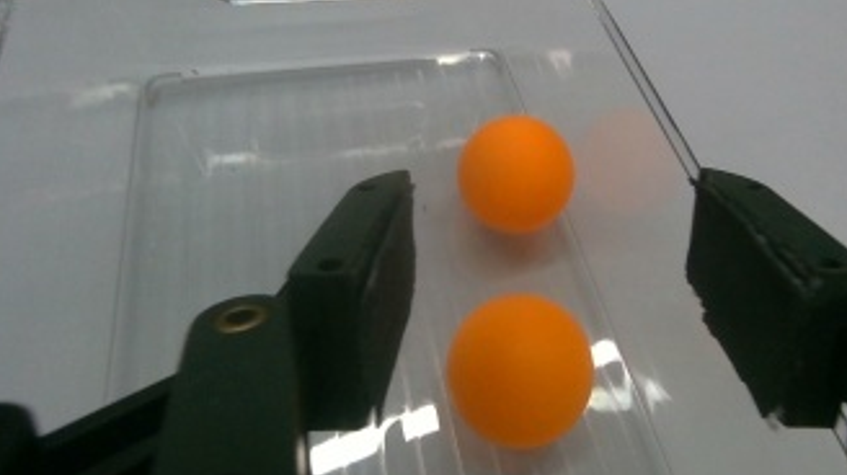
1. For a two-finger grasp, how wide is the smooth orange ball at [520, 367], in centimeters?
4.0 cm
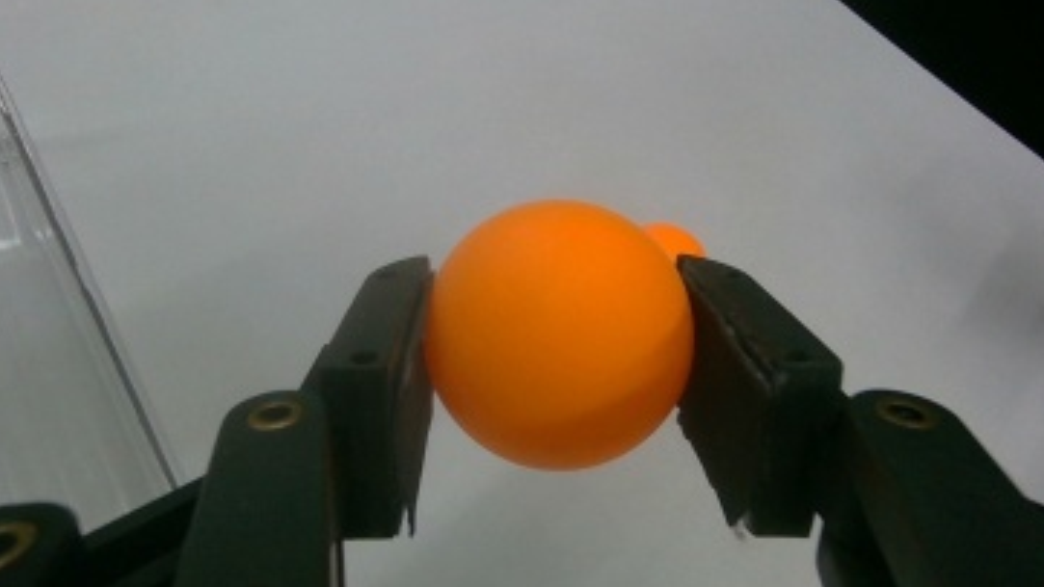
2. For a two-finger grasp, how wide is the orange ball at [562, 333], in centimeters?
3.7 cm
